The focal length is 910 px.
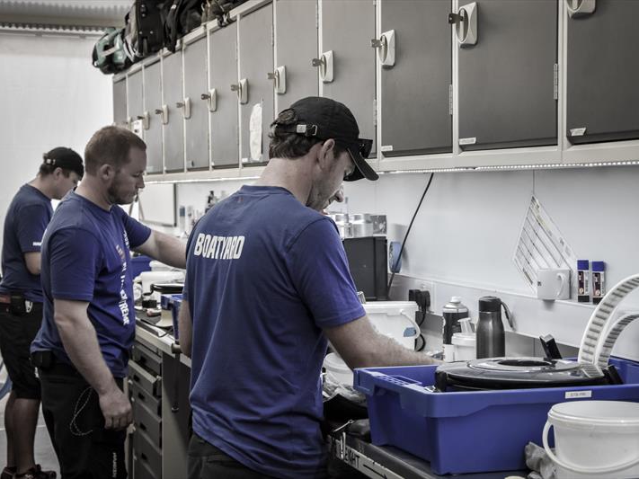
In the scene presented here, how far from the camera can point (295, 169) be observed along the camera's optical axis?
6.66 ft

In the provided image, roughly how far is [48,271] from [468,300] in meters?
1.33

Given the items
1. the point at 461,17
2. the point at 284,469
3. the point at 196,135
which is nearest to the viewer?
the point at 284,469

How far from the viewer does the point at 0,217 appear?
261 inches

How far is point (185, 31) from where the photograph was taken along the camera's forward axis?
472 centimetres

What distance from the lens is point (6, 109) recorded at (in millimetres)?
6640

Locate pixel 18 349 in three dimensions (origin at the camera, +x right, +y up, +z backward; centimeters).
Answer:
(-147, -54, -446)

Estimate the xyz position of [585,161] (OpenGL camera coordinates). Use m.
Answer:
(0.57, 0.17, -1.95)

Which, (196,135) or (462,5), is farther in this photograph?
(196,135)

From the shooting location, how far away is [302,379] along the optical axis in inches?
76.7

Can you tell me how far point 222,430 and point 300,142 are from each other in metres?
0.66

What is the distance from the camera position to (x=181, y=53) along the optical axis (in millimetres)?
4809

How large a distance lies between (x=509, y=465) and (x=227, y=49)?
9.48ft

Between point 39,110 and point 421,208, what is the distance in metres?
4.29

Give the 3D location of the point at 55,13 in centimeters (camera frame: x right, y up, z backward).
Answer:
(-190, 162, -654)

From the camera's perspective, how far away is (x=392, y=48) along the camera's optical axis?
106 inches

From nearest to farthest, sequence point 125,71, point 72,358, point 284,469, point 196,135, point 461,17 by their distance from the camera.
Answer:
point 284,469 < point 461,17 < point 72,358 < point 196,135 < point 125,71

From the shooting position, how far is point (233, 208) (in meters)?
2.01

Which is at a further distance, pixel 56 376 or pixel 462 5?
pixel 56 376

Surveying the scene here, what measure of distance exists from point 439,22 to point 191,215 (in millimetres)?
3644

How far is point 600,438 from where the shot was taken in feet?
4.73

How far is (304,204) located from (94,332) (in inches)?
42.9
